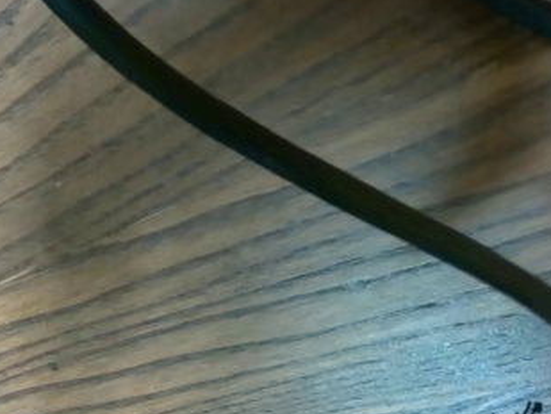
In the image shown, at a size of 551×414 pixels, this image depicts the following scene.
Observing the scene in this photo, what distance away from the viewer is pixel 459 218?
0.12m

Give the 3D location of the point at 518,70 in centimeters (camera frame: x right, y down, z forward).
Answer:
(4.3, -2.4, 10.9)

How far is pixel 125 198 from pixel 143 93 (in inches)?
0.97

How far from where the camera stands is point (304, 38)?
4.33 inches

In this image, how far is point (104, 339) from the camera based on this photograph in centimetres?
14.6

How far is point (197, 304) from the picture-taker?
0.454 feet

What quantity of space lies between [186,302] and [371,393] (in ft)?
0.17

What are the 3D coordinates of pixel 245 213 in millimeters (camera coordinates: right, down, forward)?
(-7, 1, 127)

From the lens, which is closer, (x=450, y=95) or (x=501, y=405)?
(x=450, y=95)

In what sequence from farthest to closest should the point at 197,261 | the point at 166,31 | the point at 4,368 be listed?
the point at 4,368 → the point at 197,261 → the point at 166,31

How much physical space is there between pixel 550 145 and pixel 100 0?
8.9cm

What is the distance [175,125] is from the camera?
119 millimetres

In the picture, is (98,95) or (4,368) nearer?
(98,95)

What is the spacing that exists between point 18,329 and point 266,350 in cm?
6.7

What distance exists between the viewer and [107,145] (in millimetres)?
123

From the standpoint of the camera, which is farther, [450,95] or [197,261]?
[197,261]

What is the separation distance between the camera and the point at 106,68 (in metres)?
0.12

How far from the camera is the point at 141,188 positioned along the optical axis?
126 millimetres

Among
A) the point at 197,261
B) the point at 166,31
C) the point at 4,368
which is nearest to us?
the point at 166,31

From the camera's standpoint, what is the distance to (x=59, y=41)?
0.11 metres

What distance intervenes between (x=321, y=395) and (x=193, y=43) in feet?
0.30

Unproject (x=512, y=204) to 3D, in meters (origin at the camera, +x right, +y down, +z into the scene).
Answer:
(0.046, 0.000, 0.120)

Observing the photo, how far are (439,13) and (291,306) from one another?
2.69 inches
